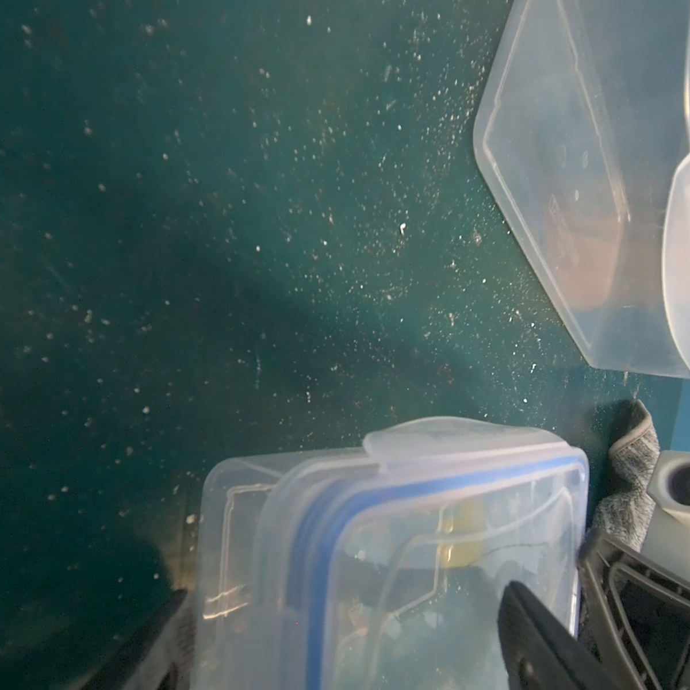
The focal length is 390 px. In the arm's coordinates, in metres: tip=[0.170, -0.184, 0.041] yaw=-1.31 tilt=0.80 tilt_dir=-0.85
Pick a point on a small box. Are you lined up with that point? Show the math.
Small box: pixel (220, 514)
Where the gripper would land if it went straight down: (275, 539)
Error right in the picture ≈ -0.017 m
Error up in the picture ≈ 0.014 m
Picture right, in the arm's axes = (cos(yaw), sin(yaw)) = (cos(-1.31), sin(-1.31)) = (0.258, -0.966)
Picture up, in the arm's axes = (-sin(yaw), cos(yaw)) = (0.966, 0.258)
Move = error right * picture right + error up * picture up = -0.017 * (0.258, -0.966) + 0.014 * (0.966, 0.258) = (0.009, 0.020) m
Goal = tip + move = (0.170, -0.184) + (0.009, 0.020) = (0.179, -0.164) m
Length of the move = sqrt(0.009^2 + 0.020^2) = 0.022 m
Lined up (within 0.02 m)? 0.022 >= 0.02, so no
